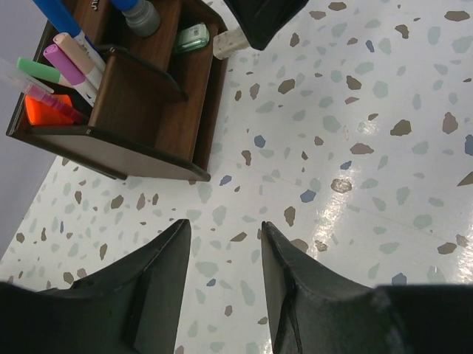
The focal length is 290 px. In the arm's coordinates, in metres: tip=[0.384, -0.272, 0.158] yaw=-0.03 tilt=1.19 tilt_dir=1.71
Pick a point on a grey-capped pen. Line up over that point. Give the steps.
Grey-capped pen: pixel (140, 14)
Going straight down, the gripper lands at: (289, 248)
Gap right in the picture ≈ -0.107 m
Gap up in the picture ≈ 0.217 m
Picture right, in the arm's axes = (cos(yaw), sin(yaw)) = (cos(-0.03), sin(-0.03)) = (1.000, -0.030)
Picture up, in the arm's axes = (-sin(yaw), cos(yaw)) = (0.030, 1.000)
Move = gap right × picture right + gap up × picture up = -0.107 × (1.000, -0.030) + 0.217 × (0.030, 1.000) = (-0.100, 0.220) m
Goal = tip + move = (0.384, -0.272) + (-0.100, 0.220) = (0.284, -0.052) m
Length of the move = √((-0.100)² + 0.220²) = 0.242 m
Lined up before moving (within 0.02 m)? 0.242 ≥ 0.02, so no
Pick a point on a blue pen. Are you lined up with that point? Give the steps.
Blue pen: pixel (63, 14)
Going straight down, the gripper lands at: (289, 248)
Gap right in the picture ≈ -0.119 m
Gap up in the picture ≈ 0.160 m
Picture right, in the arm's axes = (cos(yaw), sin(yaw)) = (cos(-0.03), sin(-0.03)) = (1.000, -0.030)
Picture up, in the arm's axes = (-sin(yaw), cos(yaw)) = (0.030, 1.000)
Move = gap right × picture right + gap up × picture up = -0.119 × (1.000, -0.030) + 0.160 × (0.030, 1.000) = (-0.114, 0.164) m
Goal = tip + move = (0.384, -0.272) + (-0.114, 0.164) = (0.270, -0.108) m
Length of the move = √((-0.114)² + 0.164²) = 0.200 m
Lined up (within 0.02 m)? 0.200 ≥ 0.02, so no
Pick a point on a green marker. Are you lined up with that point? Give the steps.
Green marker: pixel (37, 70)
Going straight down, the gripper lands at: (289, 248)
Gap right in the picture ≈ -0.173 m
Gap up in the picture ≈ 0.142 m
Picture right, in the arm's axes = (cos(yaw), sin(yaw)) = (cos(-0.03), sin(-0.03)) = (1.000, -0.030)
Picture up, in the arm's axes = (-sin(yaw), cos(yaw)) = (0.030, 1.000)
Move = gap right × picture right + gap up × picture up = -0.173 × (1.000, -0.030) + 0.142 × (0.030, 1.000) = (-0.169, 0.147) m
Goal = tip + move = (0.384, -0.272) + (-0.169, 0.147) = (0.215, -0.125) m
Length of the move = √((-0.169)² + 0.147²) = 0.224 m
Lined up (within 0.02 m)? 0.224 ≥ 0.02, so no
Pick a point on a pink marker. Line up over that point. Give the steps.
Pink marker: pixel (63, 63)
Going straight down, the gripper lands at: (289, 248)
Gap right in the picture ≈ -0.130 m
Gap up in the picture ≈ 0.130 m
Picture right, in the arm's axes = (cos(yaw), sin(yaw)) = (cos(-0.03), sin(-0.03)) = (1.000, -0.030)
Picture up, in the arm's axes = (-sin(yaw), cos(yaw)) = (0.030, 1.000)
Move = gap right × picture right + gap up × picture up = -0.130 × (1.000, -0.030) + 0.130 × (0.030, 1.000) = (-0.126, 0.134) m
Goal = tip + move = (0.384, -0.272) + (-0.126, 0.134) = (0.258, -0.138) m
Length of the move = √((-0.126)² + 0.134²) = 0.184 m
Lined up before moving (within 0.02 m)? 0.184 ≥ 0.02, so no
